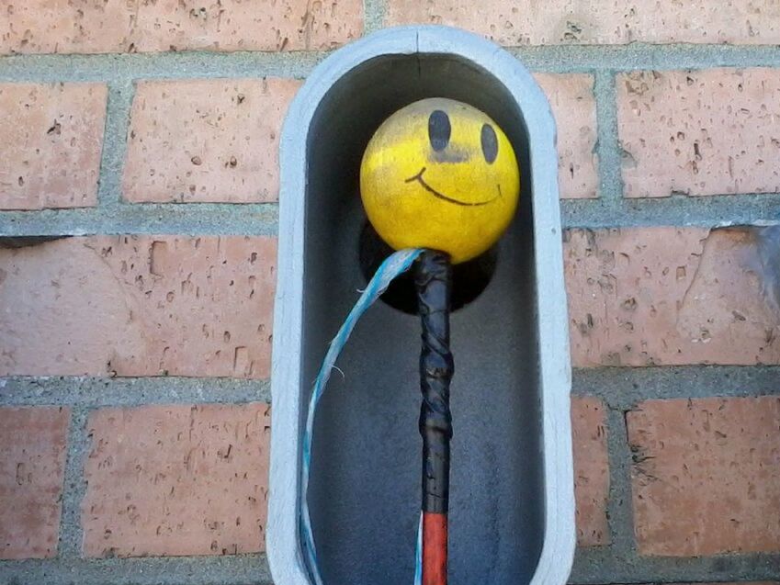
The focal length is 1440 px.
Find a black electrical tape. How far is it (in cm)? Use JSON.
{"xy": [434, 376], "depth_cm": 47.1}
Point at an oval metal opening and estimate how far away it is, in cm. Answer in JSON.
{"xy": [390, 383], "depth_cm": 52.9}
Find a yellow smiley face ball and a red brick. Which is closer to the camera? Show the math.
Yellow smiley face ball: at (440, 179), depth: about 45.9 cm
Red brick: at (247, 138), depth: about 59.9 cm
Depths: 45.9 < 59.9
Answer: yellow smiley face ball
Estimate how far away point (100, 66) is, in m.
0.607
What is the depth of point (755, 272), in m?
0.586
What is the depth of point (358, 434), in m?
0.520
